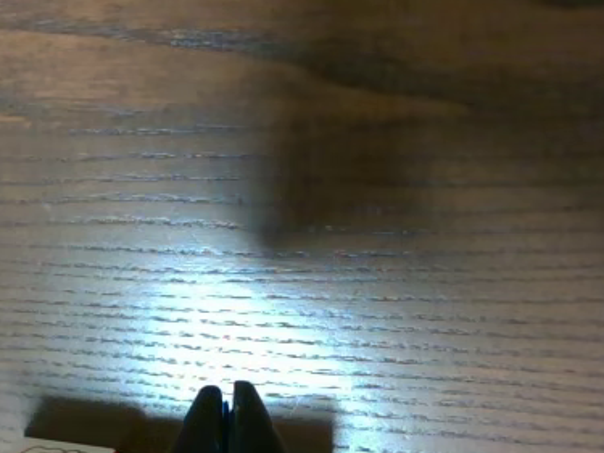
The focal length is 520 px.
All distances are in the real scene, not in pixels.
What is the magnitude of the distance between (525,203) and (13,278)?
123mm

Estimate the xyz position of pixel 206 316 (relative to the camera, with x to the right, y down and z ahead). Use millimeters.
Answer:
(-24, 22, 127)

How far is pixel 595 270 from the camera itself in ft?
0.392

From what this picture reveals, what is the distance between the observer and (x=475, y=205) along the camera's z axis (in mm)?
118

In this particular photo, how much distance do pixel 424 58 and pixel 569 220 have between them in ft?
0.147

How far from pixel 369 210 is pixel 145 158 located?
0.172ft

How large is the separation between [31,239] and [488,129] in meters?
0.109

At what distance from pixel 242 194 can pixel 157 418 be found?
0.214ft

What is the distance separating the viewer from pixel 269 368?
0.129 meters

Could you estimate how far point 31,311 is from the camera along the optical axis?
129mm

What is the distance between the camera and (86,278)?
12.6cm

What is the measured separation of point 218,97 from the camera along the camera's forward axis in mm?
115

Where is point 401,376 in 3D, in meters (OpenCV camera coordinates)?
(0.023, 0.035, 0.127)

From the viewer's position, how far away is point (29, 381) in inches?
5.28

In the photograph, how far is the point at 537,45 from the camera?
0.110 meters

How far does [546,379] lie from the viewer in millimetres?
125

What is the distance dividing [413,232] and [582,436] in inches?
2.39

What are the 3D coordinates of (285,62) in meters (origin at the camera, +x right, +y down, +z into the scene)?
(-0.004, -0.035, 0.113)
